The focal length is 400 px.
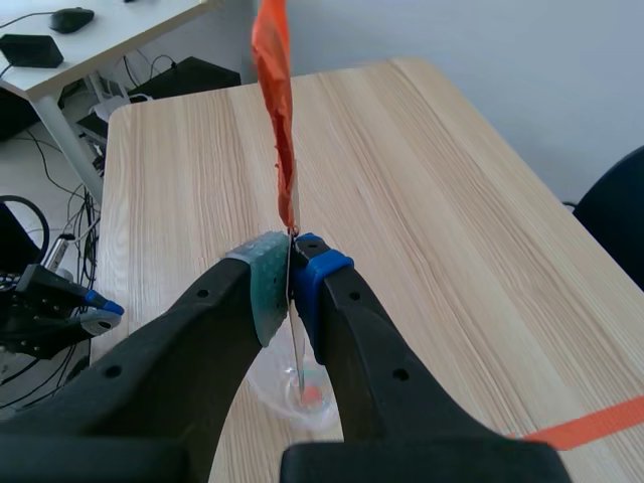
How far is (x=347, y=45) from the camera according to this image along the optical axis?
121.0 cm

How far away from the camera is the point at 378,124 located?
652 millimetres

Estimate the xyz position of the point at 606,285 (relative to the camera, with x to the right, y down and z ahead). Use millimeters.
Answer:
(326, 54, 456)

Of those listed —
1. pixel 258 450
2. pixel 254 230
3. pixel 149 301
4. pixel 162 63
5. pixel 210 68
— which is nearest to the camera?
pixel 258 450

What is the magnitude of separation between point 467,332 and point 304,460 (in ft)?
1.36

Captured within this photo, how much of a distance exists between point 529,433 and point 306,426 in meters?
0.21

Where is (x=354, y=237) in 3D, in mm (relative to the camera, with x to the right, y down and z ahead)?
(34, -2, 508)

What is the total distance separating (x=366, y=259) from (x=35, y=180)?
1.88m

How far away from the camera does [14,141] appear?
1.92 metres

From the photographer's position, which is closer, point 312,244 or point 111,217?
point 312,244

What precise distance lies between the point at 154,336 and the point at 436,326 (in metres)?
0.39

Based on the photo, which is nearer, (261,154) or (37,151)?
(261,154)

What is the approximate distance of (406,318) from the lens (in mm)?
435

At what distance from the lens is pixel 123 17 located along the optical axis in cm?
91.8

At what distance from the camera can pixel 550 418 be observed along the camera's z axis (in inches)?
14.43

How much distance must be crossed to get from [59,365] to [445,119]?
43.94 inches

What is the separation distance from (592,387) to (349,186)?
36.8 cm

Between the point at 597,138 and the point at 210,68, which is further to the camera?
the point at 210,68

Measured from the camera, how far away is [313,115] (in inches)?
26.36

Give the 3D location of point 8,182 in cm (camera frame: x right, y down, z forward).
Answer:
(-143.5, -25.5, 174.1)

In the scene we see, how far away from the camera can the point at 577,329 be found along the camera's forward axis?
0.42 metres

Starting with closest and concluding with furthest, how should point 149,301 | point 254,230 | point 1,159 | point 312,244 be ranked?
point 312,244 < point 149,301 < point 254,230 < point 1,159

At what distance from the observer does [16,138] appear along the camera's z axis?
193.5 centimetres
